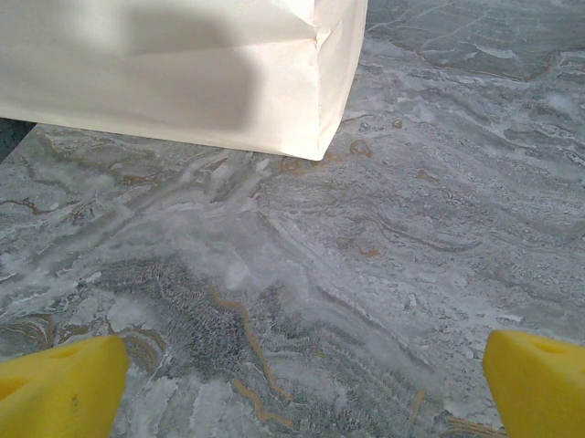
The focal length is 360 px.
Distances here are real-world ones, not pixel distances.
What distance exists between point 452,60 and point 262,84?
0.584 ft

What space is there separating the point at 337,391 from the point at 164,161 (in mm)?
168

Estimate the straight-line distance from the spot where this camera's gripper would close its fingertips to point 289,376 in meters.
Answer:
0.059

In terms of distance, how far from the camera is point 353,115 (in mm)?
242

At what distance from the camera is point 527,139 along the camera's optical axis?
0.712 ft

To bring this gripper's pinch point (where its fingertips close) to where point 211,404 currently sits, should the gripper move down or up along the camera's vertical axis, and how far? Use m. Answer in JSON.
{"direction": "down", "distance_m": 0.038}

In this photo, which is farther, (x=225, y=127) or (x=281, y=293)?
(x=225, y=127)

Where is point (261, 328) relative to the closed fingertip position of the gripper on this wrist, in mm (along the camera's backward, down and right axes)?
(-65, 13, -17)

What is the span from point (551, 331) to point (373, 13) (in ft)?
0.992

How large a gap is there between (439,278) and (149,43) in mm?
172

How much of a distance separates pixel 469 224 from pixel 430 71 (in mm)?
143

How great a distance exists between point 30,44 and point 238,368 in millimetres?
191

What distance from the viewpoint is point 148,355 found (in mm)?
154

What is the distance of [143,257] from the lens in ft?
0.605

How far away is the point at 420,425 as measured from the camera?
13.1cm

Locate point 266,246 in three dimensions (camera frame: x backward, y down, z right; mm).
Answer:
(-183, 14, -16)

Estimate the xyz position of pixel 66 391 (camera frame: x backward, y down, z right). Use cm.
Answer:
(-7.2, 3.5, -4.7)

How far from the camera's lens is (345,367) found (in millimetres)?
145

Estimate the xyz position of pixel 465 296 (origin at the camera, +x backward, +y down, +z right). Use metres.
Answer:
(-0.160, 0.034, 0.076)

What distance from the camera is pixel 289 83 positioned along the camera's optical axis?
0.570 ft

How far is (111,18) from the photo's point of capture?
0.512ft

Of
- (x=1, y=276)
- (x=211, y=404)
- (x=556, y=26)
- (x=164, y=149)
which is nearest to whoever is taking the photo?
(x=211, y=404)

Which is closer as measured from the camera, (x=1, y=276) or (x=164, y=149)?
(x=1, y=276)

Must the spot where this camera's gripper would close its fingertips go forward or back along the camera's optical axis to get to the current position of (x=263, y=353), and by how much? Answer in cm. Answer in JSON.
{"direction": "forward", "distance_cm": 5.8}

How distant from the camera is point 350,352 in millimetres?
149

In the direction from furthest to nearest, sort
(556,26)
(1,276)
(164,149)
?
(556,26) → (164,149) → (1,276)
